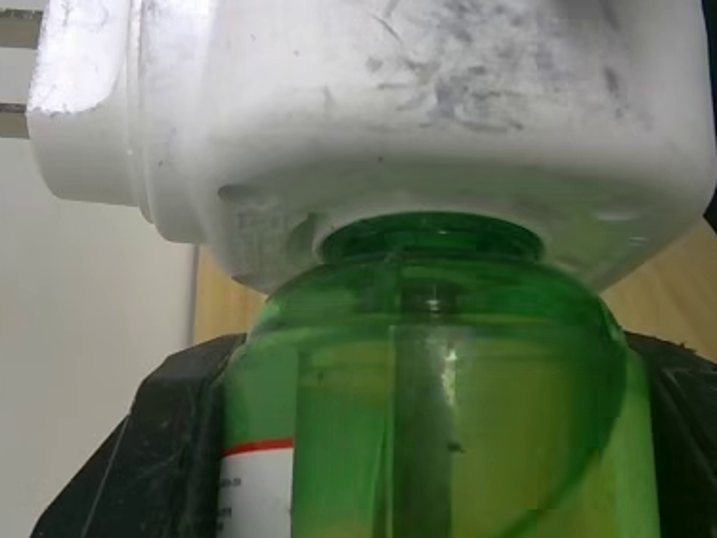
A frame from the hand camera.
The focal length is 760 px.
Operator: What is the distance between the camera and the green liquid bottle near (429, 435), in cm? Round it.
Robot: It's roughly 6 centimeters from the lens.
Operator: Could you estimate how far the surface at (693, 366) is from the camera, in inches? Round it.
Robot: Roughly 3 inches from the viewpoint.
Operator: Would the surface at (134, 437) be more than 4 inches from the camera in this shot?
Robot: no
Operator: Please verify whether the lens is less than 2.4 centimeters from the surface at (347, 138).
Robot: no
